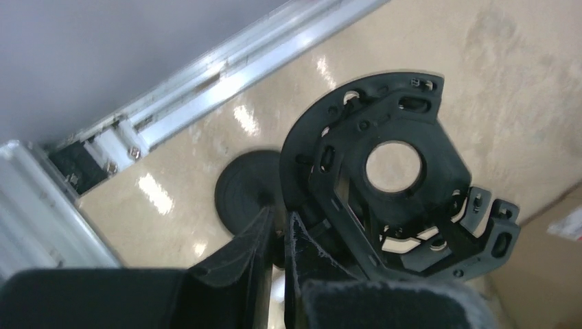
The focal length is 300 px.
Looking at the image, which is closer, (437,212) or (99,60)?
(437,212)

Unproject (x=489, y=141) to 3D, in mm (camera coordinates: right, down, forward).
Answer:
(245, -32, 369)

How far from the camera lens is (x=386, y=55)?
0.34m

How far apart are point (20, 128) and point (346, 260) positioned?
12.34 inches

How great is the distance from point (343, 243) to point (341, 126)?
55mm

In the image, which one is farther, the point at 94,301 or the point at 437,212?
the point at 437,212

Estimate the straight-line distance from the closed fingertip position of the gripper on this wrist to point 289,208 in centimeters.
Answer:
0.6

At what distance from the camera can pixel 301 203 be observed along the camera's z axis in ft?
0.47

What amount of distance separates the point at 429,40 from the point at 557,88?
0.626 ft

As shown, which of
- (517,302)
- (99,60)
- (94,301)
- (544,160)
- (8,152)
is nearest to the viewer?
(94,301)

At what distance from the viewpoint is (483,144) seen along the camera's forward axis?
0.37 meters

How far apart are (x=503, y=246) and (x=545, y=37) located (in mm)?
391

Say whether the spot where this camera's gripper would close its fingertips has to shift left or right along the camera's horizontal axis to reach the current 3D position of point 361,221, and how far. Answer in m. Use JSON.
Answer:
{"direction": "right", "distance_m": 0.041}

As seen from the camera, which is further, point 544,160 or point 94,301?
point 544,160

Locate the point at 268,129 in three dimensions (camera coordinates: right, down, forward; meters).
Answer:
(-0.031, -0.042, 0.328)

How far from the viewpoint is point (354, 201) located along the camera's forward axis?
0.15m

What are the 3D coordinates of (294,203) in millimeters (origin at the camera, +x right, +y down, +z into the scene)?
(-1, 18, 145)

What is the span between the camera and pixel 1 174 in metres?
0.29

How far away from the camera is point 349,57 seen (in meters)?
0.34

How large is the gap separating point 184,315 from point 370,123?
4.48 inches

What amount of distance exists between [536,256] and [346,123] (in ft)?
1.04

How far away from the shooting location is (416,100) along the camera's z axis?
133 mm

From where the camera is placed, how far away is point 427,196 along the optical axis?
14.7 centimetres

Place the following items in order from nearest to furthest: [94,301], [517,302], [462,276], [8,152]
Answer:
[94,301]
[462,276]
[8,152]
[517,302]

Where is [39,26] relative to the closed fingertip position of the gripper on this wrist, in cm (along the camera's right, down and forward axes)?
(-14.7, -10.9, 2.8)

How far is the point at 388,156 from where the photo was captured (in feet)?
1.15

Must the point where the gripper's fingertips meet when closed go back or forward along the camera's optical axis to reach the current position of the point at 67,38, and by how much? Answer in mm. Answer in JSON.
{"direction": "forward", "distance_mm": 50}
